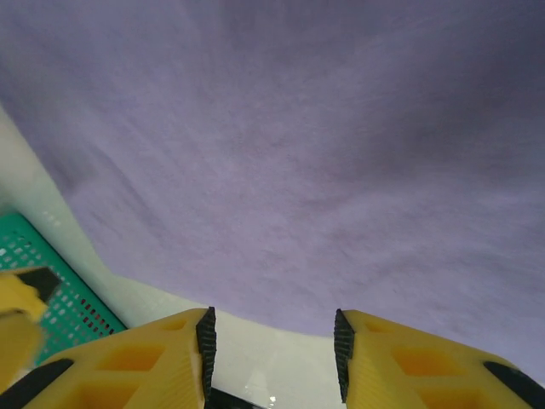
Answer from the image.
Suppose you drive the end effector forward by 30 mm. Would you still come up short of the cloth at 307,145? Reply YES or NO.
YES

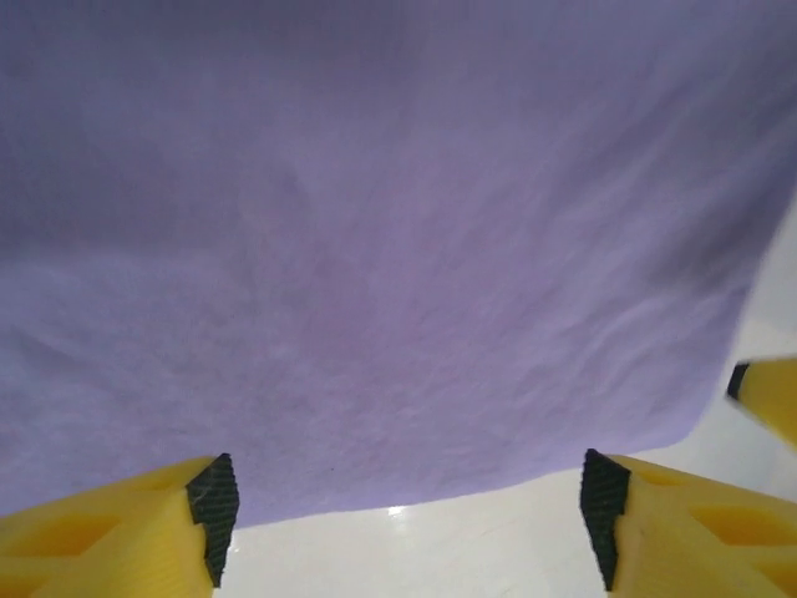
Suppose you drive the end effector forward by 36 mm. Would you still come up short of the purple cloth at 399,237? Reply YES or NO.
YES

